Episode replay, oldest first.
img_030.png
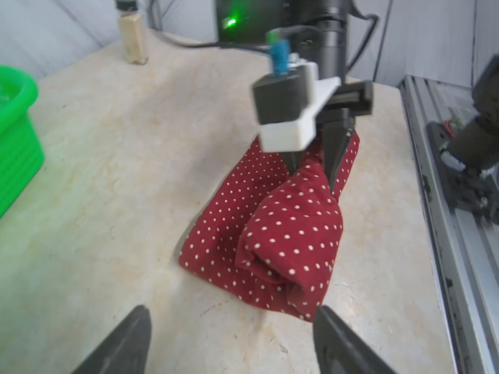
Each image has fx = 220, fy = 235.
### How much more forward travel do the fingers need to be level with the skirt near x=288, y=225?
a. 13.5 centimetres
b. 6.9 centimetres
b

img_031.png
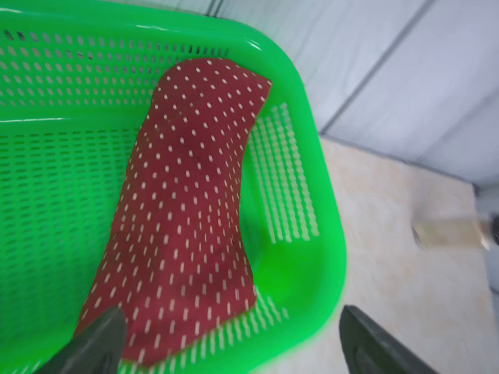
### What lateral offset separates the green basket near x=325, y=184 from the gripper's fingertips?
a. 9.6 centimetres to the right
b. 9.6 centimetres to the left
a

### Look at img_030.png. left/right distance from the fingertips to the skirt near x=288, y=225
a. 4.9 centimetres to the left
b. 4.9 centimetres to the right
b

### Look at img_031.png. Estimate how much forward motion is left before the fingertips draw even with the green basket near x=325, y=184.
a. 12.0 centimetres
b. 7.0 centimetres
a

